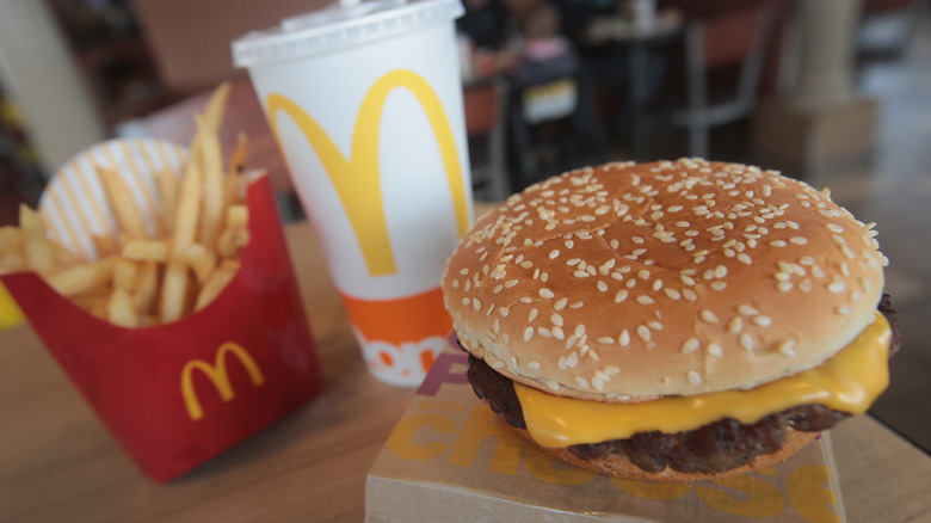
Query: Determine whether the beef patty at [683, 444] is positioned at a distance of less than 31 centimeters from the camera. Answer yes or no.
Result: Yes
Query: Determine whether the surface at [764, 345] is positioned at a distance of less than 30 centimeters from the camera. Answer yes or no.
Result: Yes
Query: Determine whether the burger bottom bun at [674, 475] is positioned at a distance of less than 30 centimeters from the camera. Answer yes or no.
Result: Yes
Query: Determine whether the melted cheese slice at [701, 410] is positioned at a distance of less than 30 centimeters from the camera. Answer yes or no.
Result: Yes
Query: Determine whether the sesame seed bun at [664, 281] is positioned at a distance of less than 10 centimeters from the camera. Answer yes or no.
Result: No
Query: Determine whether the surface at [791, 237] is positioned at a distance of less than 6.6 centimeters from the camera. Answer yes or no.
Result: No
